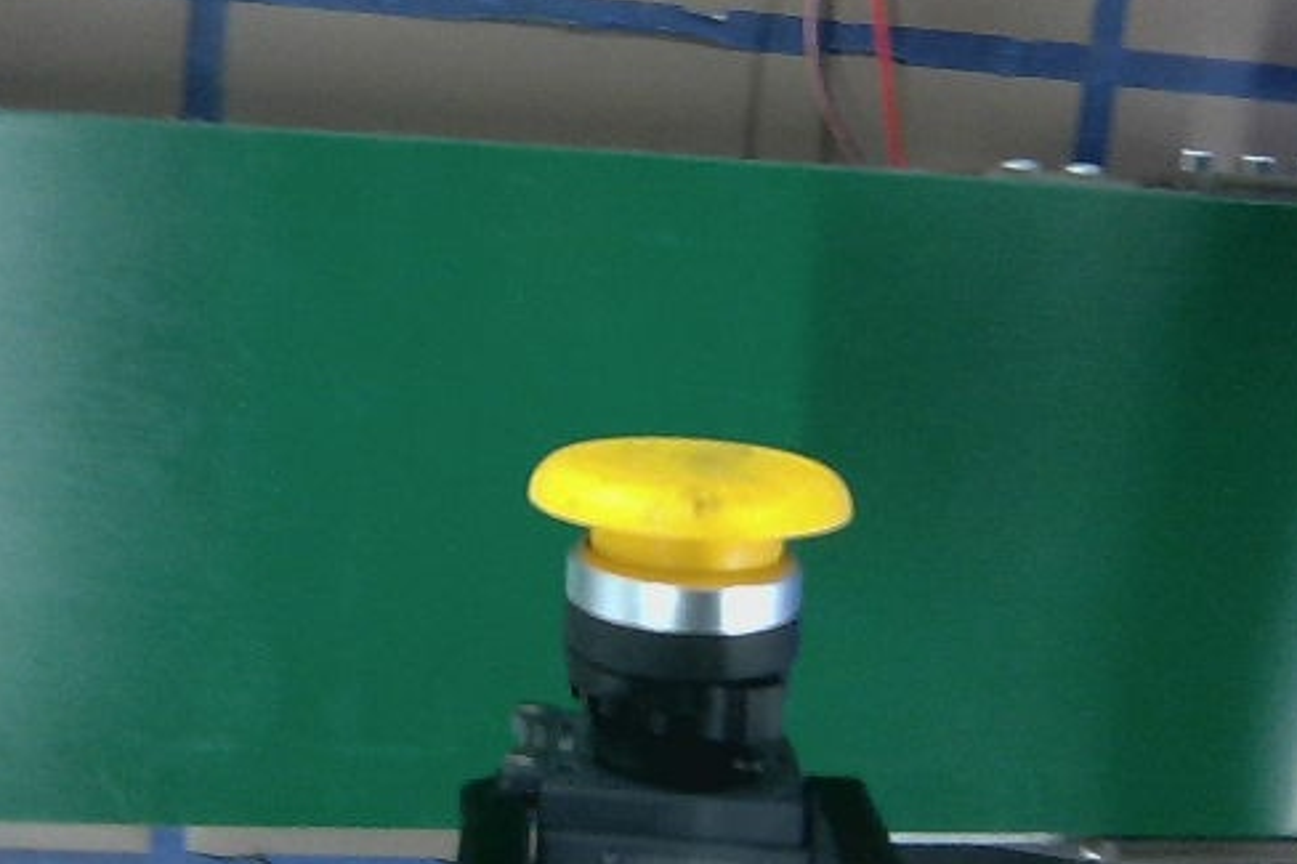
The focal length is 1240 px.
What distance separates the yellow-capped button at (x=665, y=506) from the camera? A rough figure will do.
15 cm from the camera.
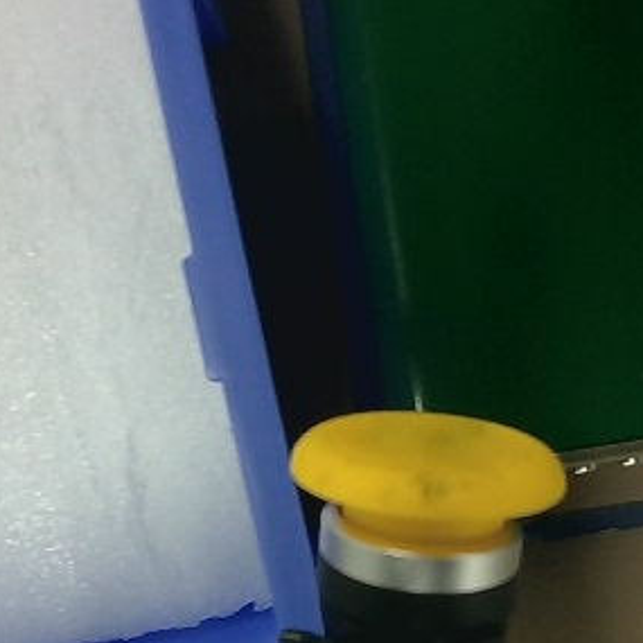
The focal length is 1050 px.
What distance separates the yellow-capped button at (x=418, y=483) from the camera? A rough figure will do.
15 cm from the camera.
